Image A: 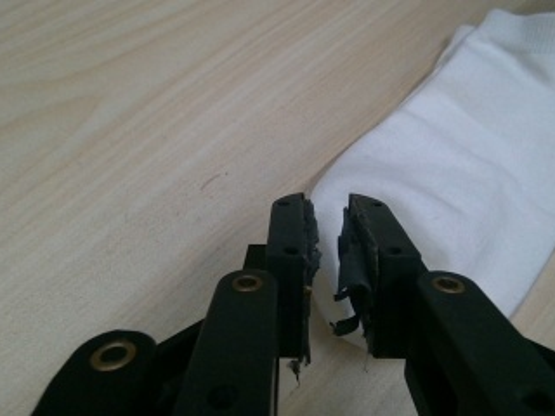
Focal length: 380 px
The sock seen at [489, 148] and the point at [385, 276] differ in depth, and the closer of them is the point at [385, 276].
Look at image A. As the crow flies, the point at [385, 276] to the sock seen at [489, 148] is 106 millimeters.
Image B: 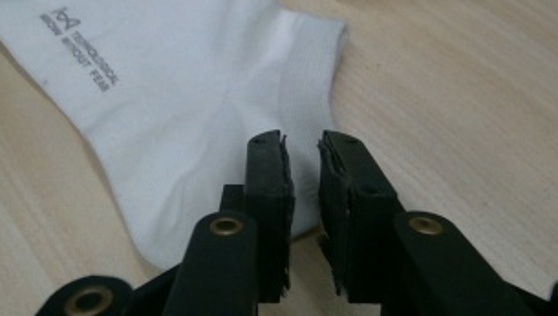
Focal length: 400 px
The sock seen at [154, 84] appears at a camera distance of 120 millimeters.
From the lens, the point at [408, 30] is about 142 millimeters away.
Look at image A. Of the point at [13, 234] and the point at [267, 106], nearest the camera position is the point at [13, 234].
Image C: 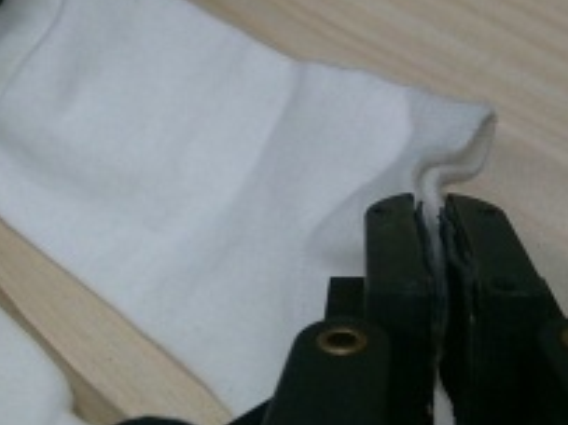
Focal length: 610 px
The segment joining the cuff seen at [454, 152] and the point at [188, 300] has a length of 73 millimeters.
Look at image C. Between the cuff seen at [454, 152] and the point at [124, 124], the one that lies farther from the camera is the point at [124, 124].
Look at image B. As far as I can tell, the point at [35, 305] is 108 millimeters from the camera.
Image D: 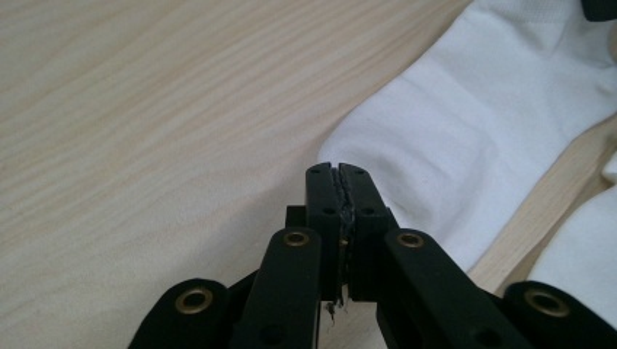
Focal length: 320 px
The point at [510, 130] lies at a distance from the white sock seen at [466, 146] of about 32 millimeters.
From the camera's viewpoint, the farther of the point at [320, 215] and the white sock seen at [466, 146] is the white sock seen at [466, 146].
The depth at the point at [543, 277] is 121 millimeters.
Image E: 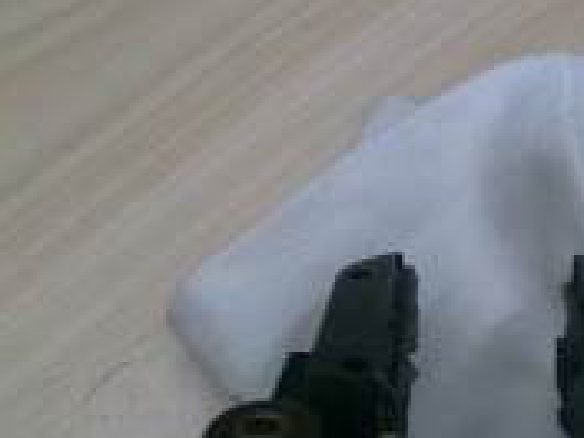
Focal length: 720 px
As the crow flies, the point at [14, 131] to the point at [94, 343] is 51 millimeters.
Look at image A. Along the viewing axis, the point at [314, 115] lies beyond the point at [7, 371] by 48 millimeters.
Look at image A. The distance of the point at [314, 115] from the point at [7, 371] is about 137 millimeters.
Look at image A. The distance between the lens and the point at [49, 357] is 114 millimeters.
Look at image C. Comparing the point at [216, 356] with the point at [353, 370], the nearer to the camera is the point at [353, 370].
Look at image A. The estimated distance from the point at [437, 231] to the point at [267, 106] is 88 millimeters.
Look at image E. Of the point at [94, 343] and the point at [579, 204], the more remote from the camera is the point at [94, 343].
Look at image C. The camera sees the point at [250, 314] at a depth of 143 millimeters.
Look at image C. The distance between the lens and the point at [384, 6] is 177 millimeters.
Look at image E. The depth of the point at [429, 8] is 155 millimeters.
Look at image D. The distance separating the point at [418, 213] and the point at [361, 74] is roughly 81 millimeters.
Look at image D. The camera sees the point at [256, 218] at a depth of 126 millimeters.
